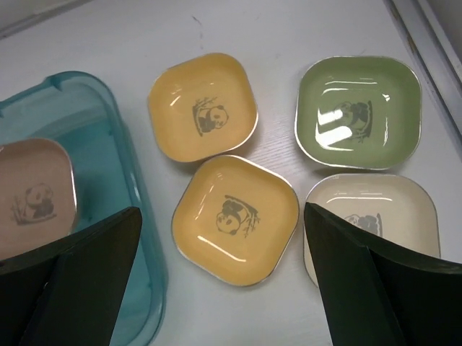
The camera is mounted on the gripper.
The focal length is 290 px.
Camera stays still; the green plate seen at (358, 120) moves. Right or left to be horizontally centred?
Left.
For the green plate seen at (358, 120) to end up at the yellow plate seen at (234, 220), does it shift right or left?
Left.
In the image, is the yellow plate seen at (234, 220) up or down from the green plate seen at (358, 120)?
Down.
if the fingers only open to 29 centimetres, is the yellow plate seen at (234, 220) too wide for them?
Nope.
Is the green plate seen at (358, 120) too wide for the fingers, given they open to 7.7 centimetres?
Yep.
